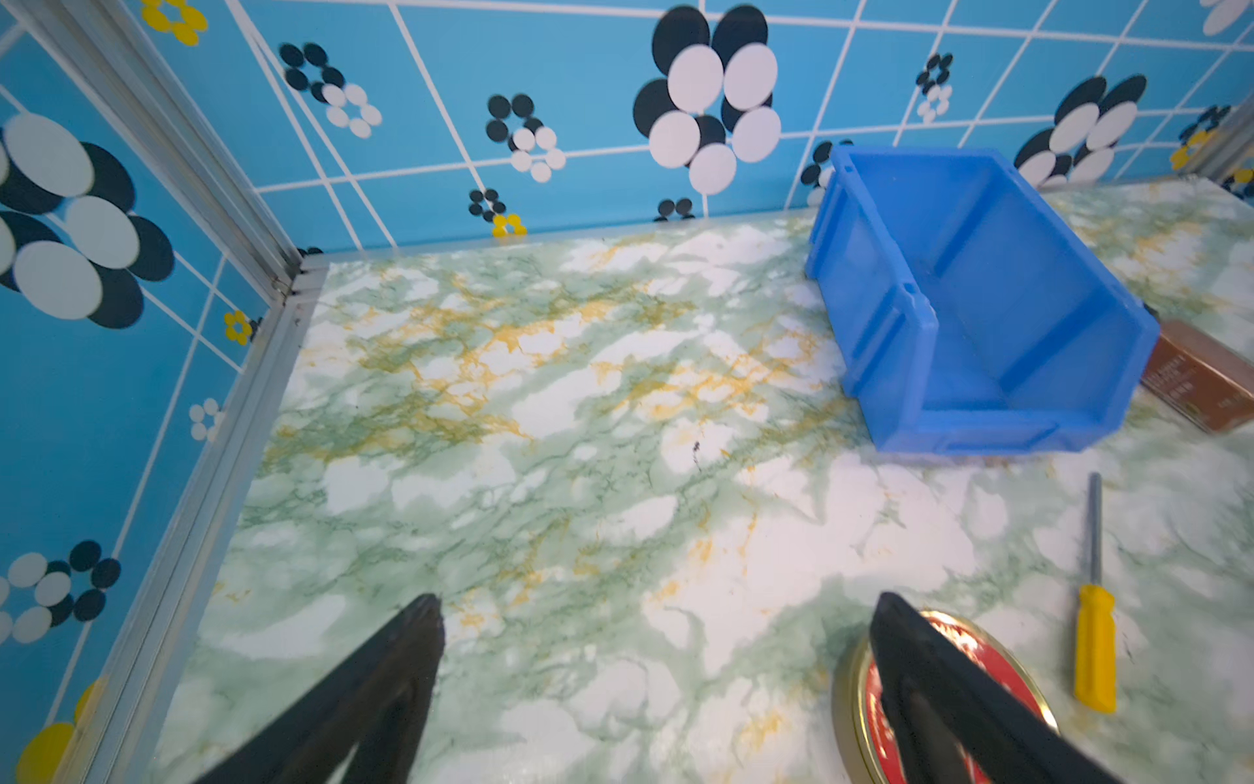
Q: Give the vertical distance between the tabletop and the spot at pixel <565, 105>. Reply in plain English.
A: Its height is 4.3 inches.
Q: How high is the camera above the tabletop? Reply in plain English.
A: It's 12.1 inches up.
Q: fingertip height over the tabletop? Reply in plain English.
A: I'd estimate 7.9 inches.
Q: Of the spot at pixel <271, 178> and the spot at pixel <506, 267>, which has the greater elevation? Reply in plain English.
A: It's the spot at pixel <271, 178>.
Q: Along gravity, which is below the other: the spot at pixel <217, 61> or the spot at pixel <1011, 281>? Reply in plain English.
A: The spot at pixel <1011, 281> is lower.
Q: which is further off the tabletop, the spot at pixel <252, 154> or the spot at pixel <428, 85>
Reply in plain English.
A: The spot at pixel <428, 85> is higher.
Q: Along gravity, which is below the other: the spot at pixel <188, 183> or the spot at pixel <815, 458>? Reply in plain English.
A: It's the spot at pixel <815, 458>.
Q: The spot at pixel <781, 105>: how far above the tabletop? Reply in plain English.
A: Its height is 3.7 inches.
